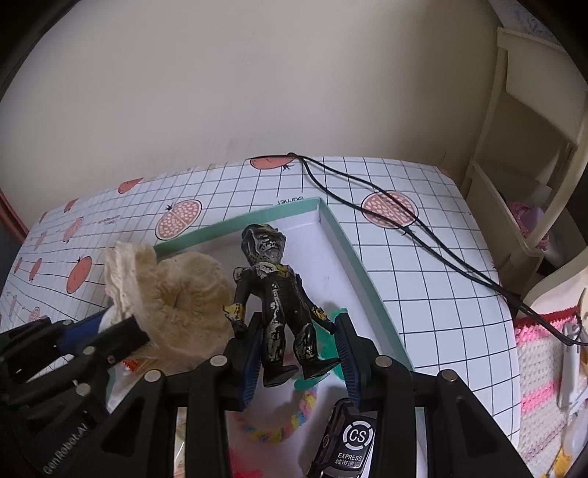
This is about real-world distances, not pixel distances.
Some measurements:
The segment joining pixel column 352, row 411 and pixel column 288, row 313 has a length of 3 inches.
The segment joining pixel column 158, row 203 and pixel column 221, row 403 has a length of 12 inches.
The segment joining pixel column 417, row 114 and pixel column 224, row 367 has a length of 16 inches.
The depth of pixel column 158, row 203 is 11 inches.
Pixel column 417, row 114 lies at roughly 11 inches from the camera.
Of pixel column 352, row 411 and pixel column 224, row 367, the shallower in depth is pixel column 224, row 367.
